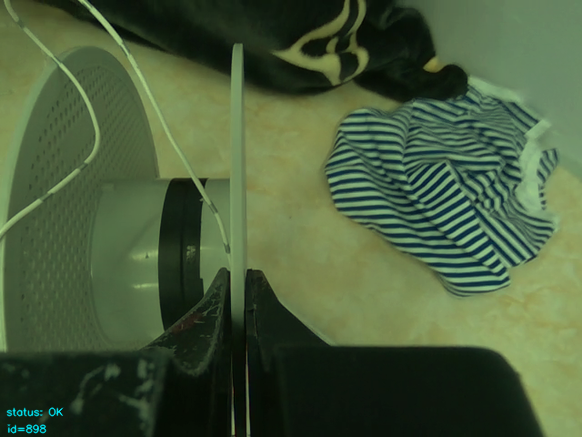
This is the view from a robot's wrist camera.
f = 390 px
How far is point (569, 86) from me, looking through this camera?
0.446 m.
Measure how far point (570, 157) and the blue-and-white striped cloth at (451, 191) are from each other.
0.217 m.
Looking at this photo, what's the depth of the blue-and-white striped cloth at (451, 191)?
0.394 m.
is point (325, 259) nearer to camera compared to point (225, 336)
No.
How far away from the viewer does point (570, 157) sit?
0.503 m.
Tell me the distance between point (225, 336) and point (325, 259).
0.332 m.
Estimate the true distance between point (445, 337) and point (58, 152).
0.387 m.
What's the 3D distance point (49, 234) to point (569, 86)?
0.517 m.
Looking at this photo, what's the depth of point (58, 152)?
0.126 m.
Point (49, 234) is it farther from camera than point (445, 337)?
No.
